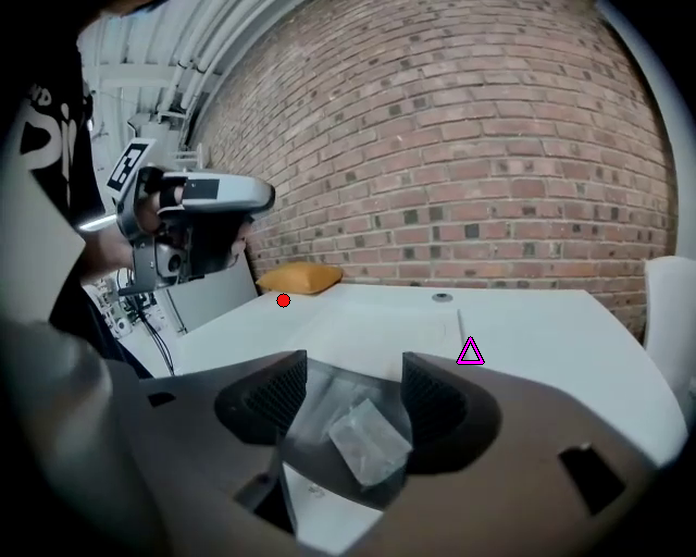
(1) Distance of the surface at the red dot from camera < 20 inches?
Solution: No.
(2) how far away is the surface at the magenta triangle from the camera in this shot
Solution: Approximately 9.4 inches.
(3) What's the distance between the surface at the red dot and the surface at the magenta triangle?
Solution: Approximately 24.6 inches.
